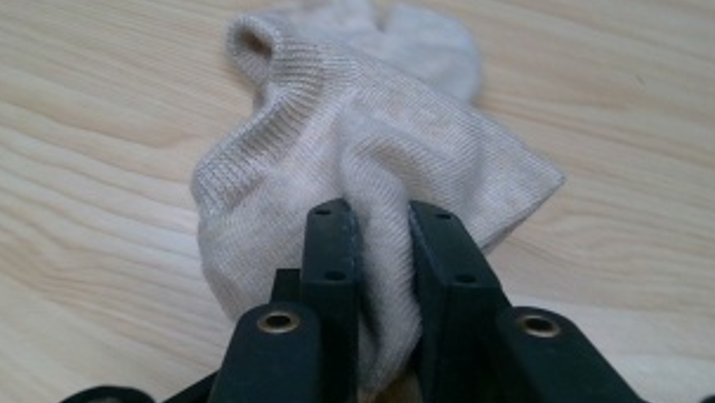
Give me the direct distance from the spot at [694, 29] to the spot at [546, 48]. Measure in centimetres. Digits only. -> 8.5
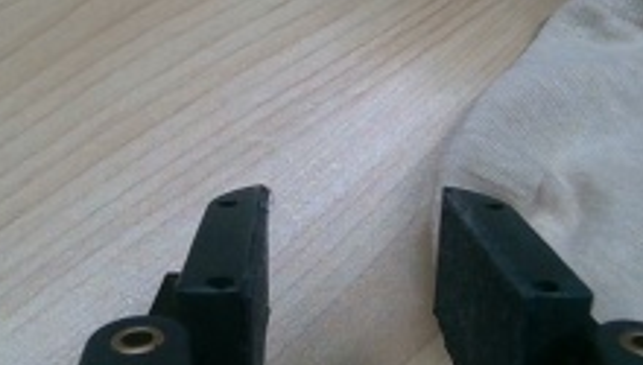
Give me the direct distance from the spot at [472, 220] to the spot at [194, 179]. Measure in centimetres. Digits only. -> 8.2
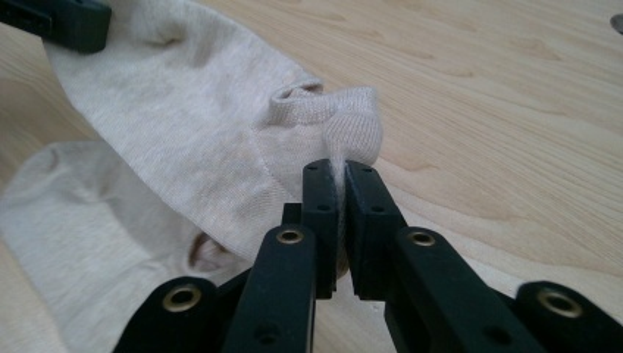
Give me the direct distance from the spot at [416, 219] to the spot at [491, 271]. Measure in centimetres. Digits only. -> 4.2
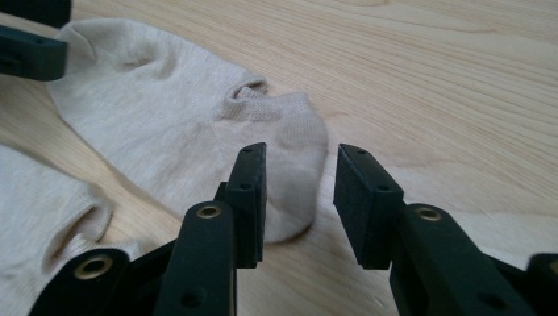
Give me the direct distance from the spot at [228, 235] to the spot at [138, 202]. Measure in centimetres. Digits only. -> 9.0
